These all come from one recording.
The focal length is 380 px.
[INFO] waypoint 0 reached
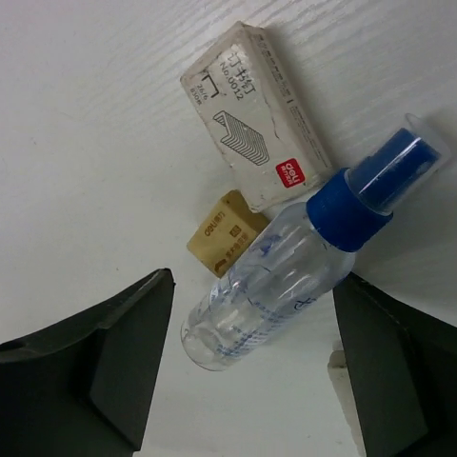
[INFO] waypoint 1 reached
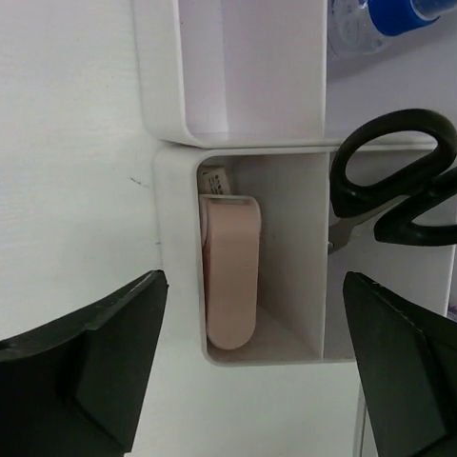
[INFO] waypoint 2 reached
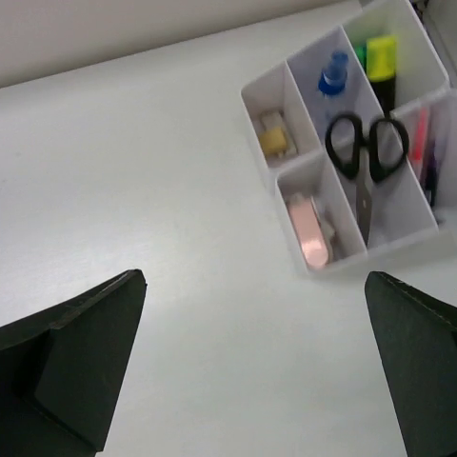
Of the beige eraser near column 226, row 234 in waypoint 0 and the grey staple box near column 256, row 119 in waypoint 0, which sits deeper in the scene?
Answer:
the beige eraser
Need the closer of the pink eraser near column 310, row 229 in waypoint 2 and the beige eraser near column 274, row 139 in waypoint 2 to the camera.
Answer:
the pink eraser
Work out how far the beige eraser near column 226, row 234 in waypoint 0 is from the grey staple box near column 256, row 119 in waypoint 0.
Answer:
5.0 centimeters
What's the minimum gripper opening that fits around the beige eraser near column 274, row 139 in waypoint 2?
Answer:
2.6 centimeters
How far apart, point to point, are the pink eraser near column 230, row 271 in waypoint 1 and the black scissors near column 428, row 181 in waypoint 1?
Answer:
8.6 centimeters
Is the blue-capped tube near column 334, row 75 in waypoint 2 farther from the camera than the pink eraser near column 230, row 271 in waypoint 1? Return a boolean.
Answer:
true
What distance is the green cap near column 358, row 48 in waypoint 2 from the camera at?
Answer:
33.6 centimeters
